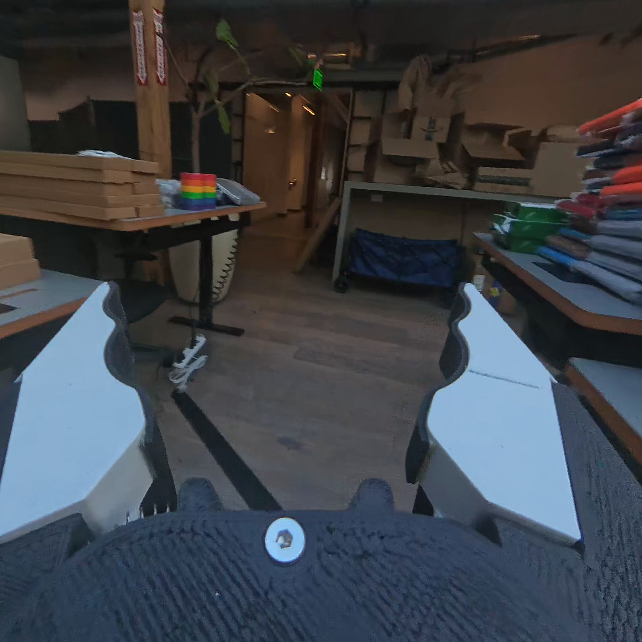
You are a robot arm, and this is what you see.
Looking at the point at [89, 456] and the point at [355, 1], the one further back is the point at [355, 1].
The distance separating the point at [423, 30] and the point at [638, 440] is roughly 4.2 metres.
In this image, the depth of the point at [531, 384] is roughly 0.1 metres.
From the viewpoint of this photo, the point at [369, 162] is 3.7 metres away.
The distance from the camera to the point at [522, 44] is 4.1 metres.
